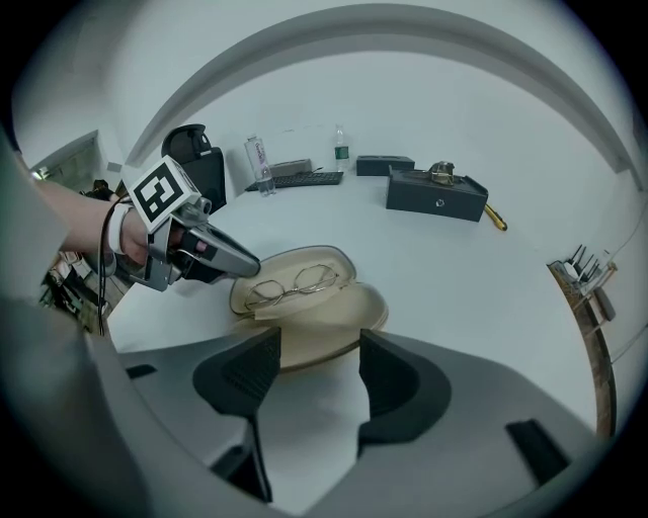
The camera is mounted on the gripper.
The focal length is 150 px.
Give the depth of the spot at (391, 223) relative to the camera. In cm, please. 30.3 centimeters.
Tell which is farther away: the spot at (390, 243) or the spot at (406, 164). The spot at (406, 164).
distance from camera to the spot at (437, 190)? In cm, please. 27.4 centimeters.
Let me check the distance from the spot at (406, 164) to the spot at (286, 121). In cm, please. 62.2 centimeters.
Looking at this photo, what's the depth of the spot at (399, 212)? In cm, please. 33.0 centimeters.
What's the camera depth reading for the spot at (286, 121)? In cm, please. 62.2 centimeters.
